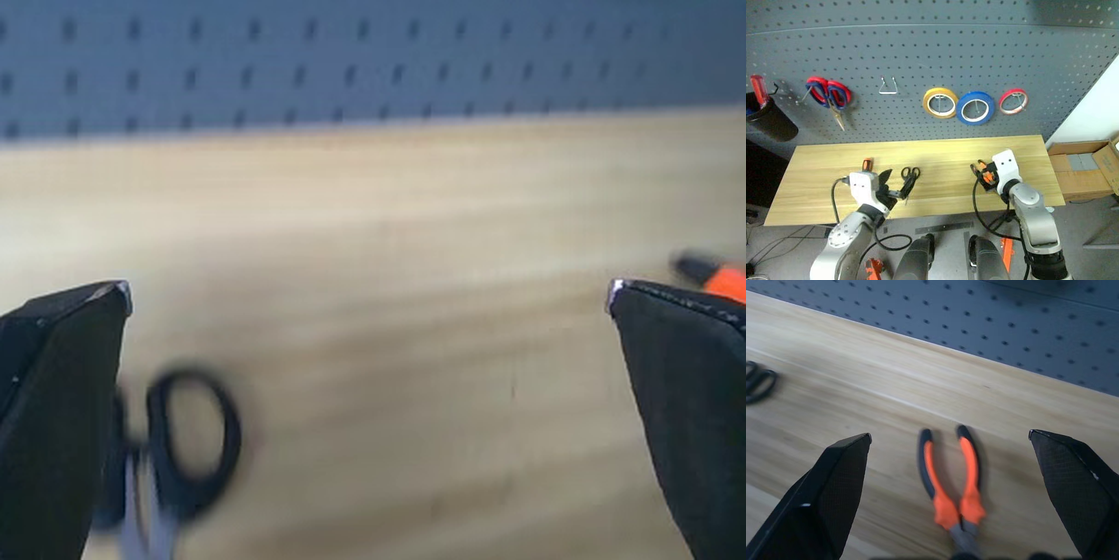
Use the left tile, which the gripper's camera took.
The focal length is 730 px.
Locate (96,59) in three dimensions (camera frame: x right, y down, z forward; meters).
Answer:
(-0.124, -0.099, 0.316)

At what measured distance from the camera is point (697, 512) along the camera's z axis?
0.295ft

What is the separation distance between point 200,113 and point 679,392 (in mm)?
310

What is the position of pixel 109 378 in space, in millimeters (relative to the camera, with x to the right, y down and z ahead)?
(-35, 13, 96)

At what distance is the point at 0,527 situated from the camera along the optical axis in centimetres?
6.4

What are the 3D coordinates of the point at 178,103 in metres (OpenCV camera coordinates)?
(-0.096, -0.087, 0.351)

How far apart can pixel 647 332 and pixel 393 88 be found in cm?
31.6

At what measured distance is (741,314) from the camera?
0.282ft

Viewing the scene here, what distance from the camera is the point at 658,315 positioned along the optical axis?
10.0 cm

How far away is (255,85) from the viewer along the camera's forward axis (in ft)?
1.182

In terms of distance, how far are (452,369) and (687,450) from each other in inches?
8.46

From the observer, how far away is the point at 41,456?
0.072m

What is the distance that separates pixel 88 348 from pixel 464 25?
1.107 ft

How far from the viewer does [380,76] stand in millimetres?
387

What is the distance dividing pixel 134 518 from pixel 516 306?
0.606 ft

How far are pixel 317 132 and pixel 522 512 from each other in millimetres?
193

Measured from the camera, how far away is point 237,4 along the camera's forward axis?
0.320 m

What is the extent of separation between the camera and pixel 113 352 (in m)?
0.099
